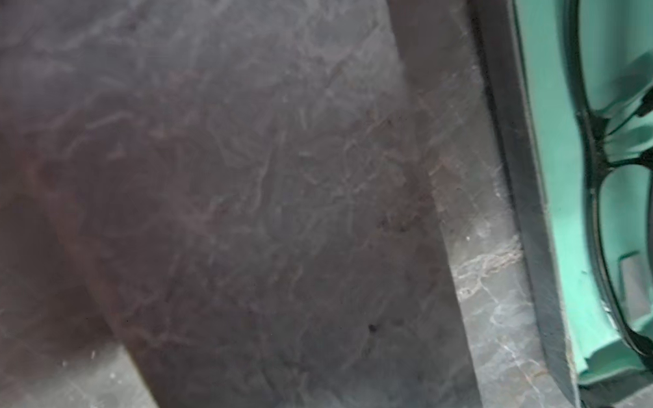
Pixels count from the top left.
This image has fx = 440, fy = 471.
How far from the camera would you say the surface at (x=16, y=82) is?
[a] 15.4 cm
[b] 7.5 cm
b
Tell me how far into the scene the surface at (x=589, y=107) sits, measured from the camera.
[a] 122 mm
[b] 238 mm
a
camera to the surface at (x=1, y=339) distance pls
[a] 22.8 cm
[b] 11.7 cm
b
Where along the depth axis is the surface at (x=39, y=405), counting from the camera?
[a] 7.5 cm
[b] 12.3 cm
b
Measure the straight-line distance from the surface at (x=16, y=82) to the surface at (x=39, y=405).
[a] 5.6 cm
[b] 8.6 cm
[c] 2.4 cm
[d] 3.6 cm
b
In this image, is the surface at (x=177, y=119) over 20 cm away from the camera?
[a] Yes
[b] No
b
